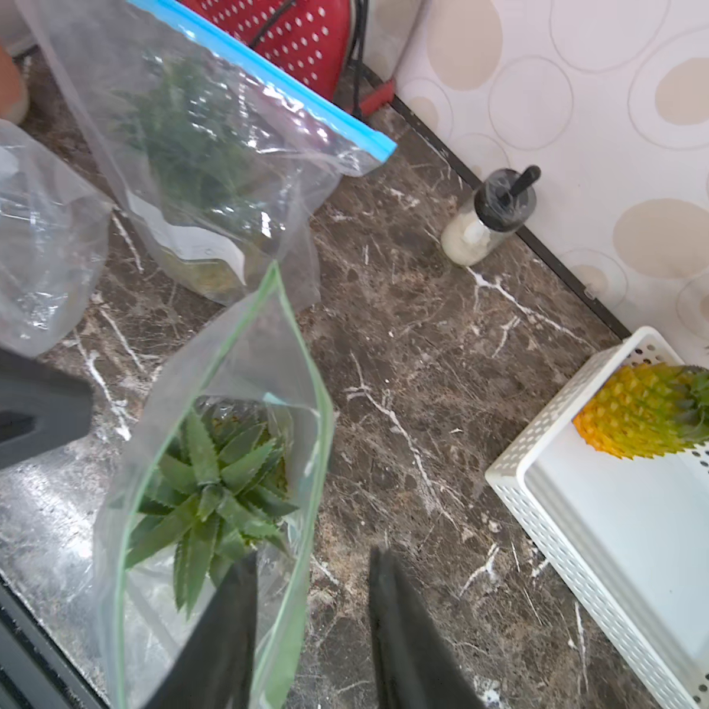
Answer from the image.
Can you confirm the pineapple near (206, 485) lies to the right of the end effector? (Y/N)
N
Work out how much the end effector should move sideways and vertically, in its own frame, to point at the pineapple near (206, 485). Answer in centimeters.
left by 6.3; down by 8.0
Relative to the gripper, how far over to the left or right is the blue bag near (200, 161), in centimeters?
left by 7.3
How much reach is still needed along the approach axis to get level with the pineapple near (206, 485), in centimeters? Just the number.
11.1
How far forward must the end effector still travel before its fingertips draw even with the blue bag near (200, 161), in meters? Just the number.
0.211
